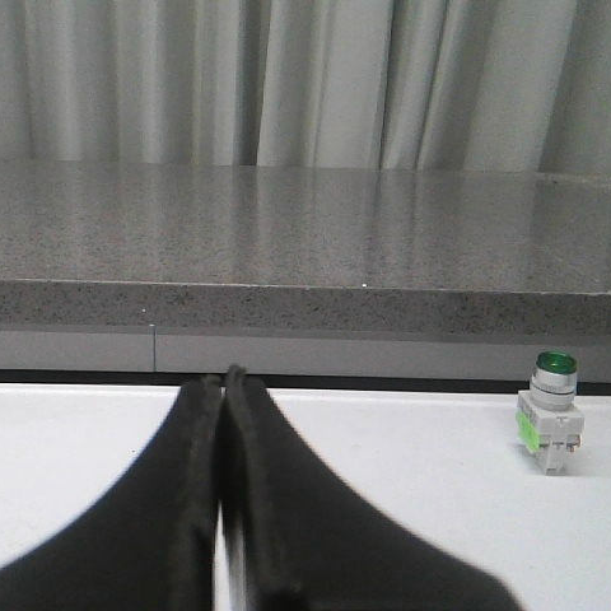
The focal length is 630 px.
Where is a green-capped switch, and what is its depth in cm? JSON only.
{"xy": [550, 413], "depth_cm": 42.5}
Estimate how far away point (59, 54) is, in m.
1.02
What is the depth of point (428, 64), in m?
1.08
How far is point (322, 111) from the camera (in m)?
1.10
